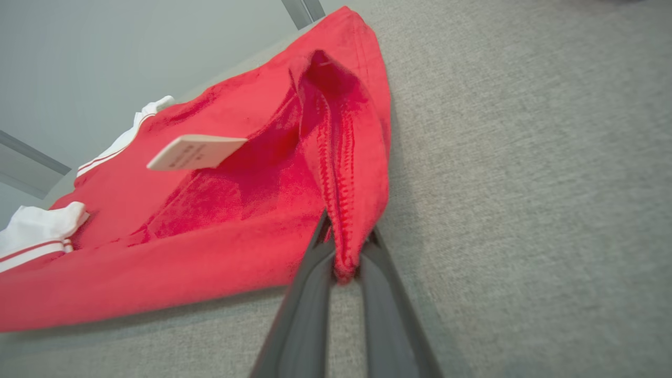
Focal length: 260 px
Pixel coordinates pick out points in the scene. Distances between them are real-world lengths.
line length the point at x=508, y=148 to the point at x=172, y=324:
7.8 inches
the point at x=508, y=148 z distance from camera:
4.4 inches
depth to the point at x=571, y=112:
4.3 inches
the point at x=219, y=360 ↔ the point at x=427, y=318 distance:
3.9 inches
distant one of the point at x=500, y=202, the point at x=172, y=324:
the point at x=172, y=324
the point at x=571, y=112 distance from the point at x=564, y=209:
1.9 inches
viewer distance to the point at x=219, y=360:
4.7 inches
